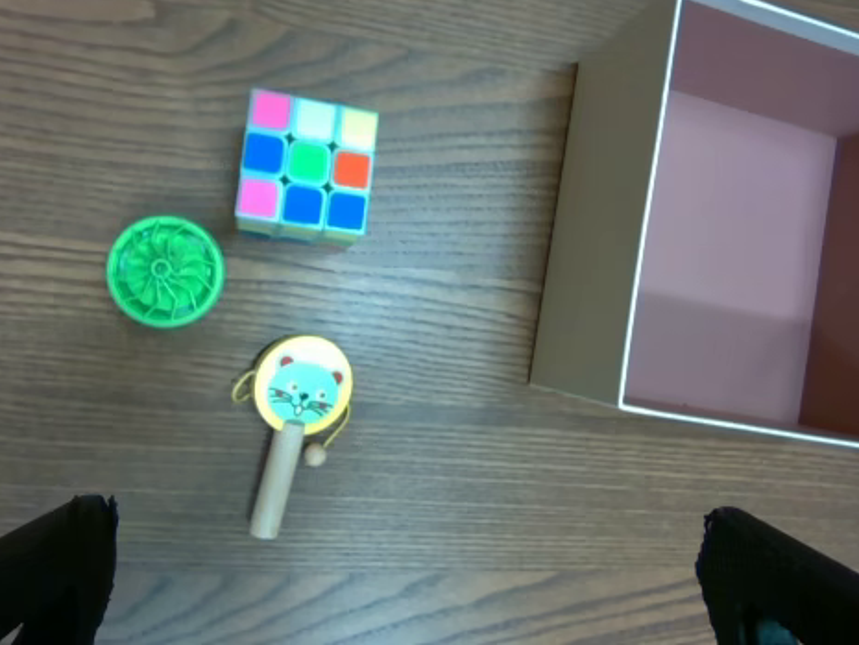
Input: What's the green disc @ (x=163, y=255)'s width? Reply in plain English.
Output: Edge to edge, the green disc @ (x=163, y=255) spans 0.050m.
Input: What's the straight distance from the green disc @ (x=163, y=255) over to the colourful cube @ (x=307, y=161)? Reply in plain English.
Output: A string stretched from the green disc @ (x=163, y=255) to the colourful cube @ (x=307, y=161) would measure 0.082m.
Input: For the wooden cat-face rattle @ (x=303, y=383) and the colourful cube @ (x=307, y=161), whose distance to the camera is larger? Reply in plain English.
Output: When the wooden cat-face rattle @ (x=303, y=383) and the colourful cube @ (x=307, y=161) are compared by camera distance, the farther is the wooden cat-face rattle.
